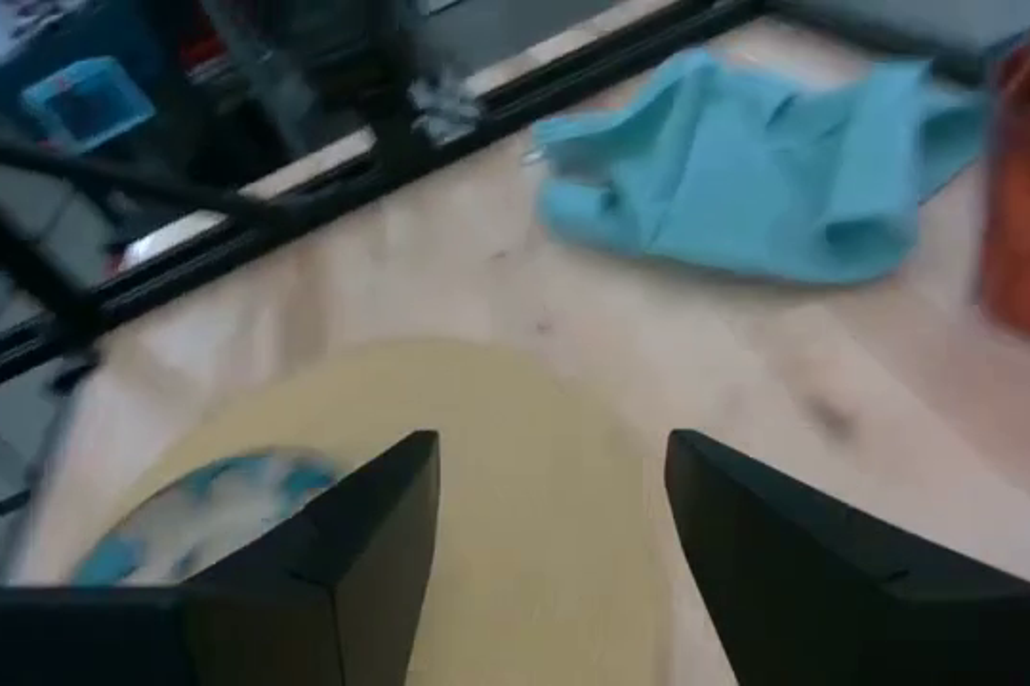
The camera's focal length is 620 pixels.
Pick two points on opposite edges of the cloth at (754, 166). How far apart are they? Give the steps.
True span ≈ 26.6 cm
Endpoints: (547, 156), (950, 177)
Apparent span = sqrt((950 - 547)^2 + (177 - 156)^2) = 404 px
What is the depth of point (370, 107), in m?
0.549
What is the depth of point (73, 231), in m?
2.617
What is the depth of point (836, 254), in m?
0.337
